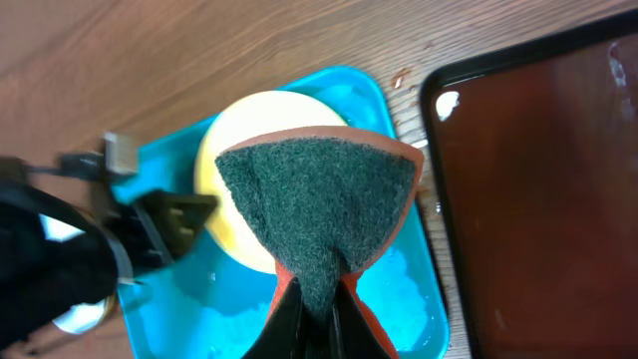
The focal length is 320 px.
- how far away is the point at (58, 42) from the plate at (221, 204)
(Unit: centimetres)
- 38.7 cm
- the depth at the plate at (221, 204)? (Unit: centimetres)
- 36.4 cm
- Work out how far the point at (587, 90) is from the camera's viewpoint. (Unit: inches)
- 9.8 in
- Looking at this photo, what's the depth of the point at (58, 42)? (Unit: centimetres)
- 48.3 cm
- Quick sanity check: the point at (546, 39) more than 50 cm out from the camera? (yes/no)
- no
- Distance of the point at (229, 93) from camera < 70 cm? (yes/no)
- yes
